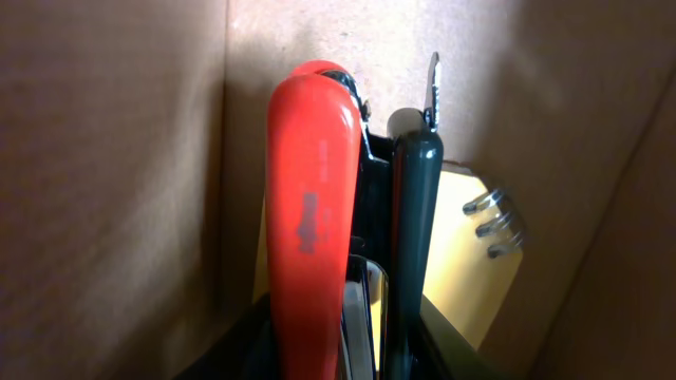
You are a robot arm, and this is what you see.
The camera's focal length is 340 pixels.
(1) I want to know how far point (290, 273) is from the camera.
Solution: Roughly 62 millimeters.
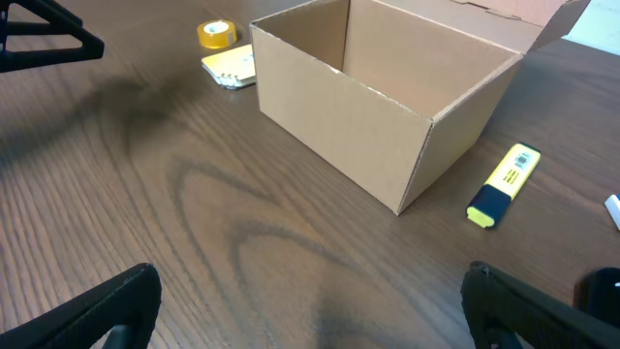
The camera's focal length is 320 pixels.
(2) I want to know how far point (549, 182) is from the camera.
Solution: Roughly 291 millimeters.
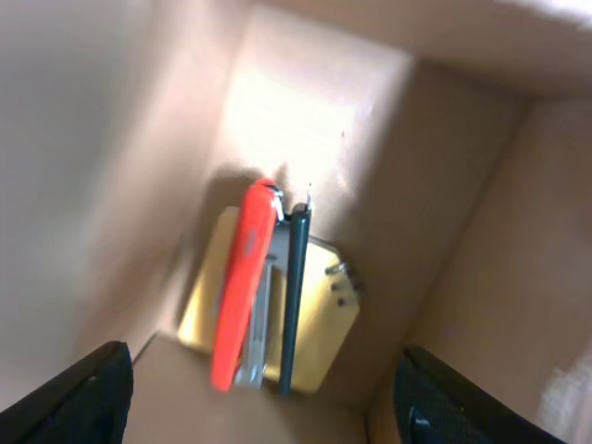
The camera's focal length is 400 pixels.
(3) I want to know how far point (291, 389) is from the camera.
Solution: Roughly 220 millimeters.
